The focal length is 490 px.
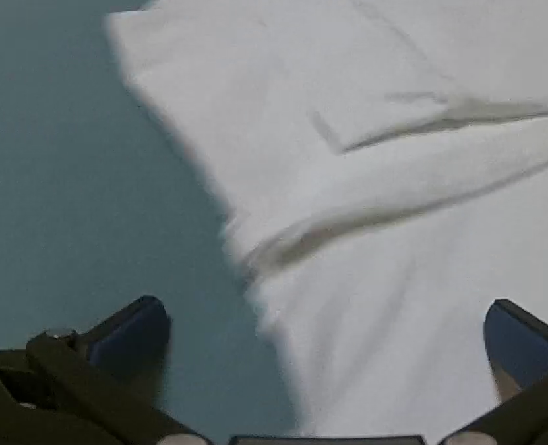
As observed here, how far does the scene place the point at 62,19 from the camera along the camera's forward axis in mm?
252

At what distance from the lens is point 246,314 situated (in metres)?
0.156

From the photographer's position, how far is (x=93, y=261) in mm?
167

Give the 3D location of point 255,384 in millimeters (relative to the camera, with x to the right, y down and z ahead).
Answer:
(-6, 49, 144)

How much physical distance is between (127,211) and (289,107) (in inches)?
3.14

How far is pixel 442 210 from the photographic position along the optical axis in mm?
176

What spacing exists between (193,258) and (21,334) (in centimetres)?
6.8

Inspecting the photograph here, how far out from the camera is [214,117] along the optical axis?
199mm

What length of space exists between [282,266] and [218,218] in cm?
3.0

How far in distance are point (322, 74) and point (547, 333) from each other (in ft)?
0.496

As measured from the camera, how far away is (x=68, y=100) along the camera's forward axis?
0.213 metres

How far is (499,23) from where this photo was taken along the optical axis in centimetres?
24.1

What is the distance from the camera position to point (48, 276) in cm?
16.4

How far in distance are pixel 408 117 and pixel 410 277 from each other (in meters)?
0.075

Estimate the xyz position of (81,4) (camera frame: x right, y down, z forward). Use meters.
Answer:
(-0.120, -0.128, 0.261)

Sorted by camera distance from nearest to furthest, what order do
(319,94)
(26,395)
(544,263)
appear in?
1. (26,395)
2. (544,263)
3. (319,94)

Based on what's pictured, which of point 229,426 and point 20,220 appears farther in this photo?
point 20,220

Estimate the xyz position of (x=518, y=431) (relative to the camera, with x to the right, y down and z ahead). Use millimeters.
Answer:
(36, 33, 63)

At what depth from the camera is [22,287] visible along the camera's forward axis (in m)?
0.161

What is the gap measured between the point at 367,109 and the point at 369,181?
3.9cm

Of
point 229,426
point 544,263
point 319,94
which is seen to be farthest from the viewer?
point 319,94

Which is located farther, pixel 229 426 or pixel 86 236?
pixel 86 236

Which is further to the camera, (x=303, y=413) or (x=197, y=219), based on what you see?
(x=197, y=219)
